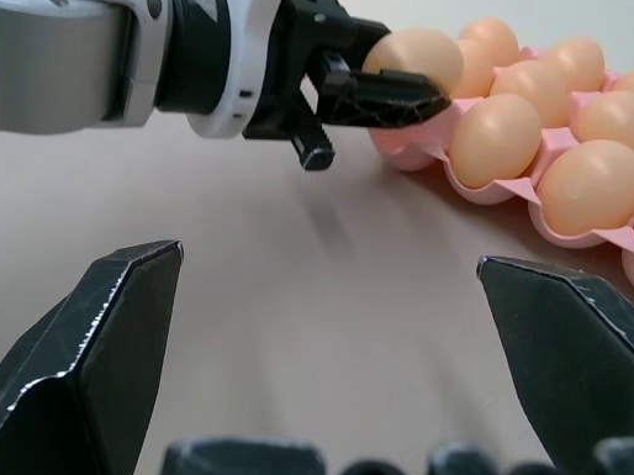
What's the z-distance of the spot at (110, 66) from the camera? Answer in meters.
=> Looks like 0.155m.
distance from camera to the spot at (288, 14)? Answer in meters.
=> Depth: 0.176m.
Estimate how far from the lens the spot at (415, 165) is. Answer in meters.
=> Close to 0.267m.
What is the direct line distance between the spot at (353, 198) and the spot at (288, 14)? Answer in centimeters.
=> That's roughly 11.2cm.
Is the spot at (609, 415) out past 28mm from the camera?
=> yes
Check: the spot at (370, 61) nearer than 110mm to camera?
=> no
